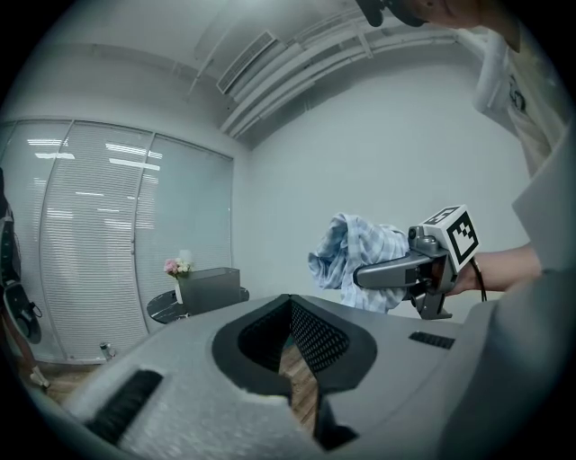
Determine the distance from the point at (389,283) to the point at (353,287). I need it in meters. 0.046
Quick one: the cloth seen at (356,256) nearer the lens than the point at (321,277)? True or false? True.
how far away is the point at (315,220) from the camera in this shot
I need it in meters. 1.308
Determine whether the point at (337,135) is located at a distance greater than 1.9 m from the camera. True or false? False.
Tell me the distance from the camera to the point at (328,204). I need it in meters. 1.240
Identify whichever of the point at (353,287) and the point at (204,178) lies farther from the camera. point at (204,178)
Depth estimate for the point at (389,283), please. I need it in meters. 0.135
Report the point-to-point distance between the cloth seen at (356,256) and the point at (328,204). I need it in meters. 1.148
